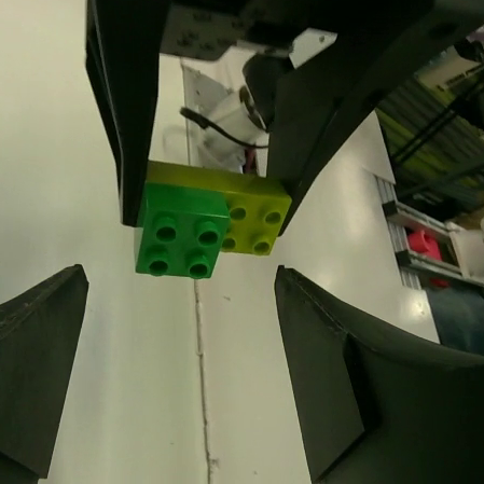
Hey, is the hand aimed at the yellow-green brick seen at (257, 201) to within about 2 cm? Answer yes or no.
No
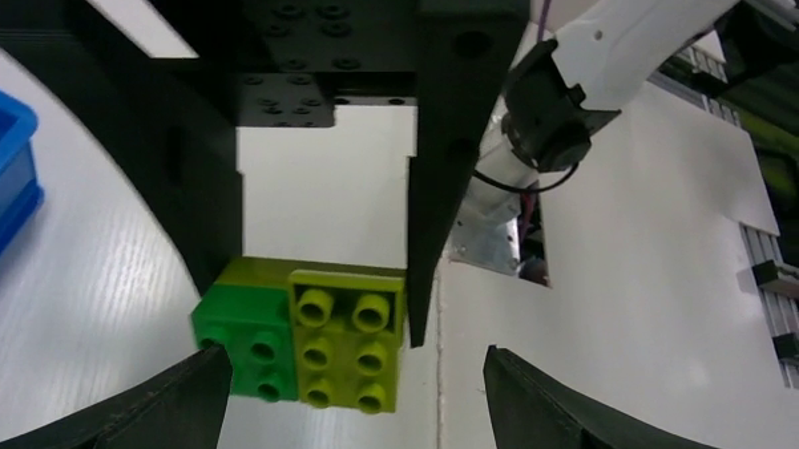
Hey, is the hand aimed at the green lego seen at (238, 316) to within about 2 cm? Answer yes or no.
No
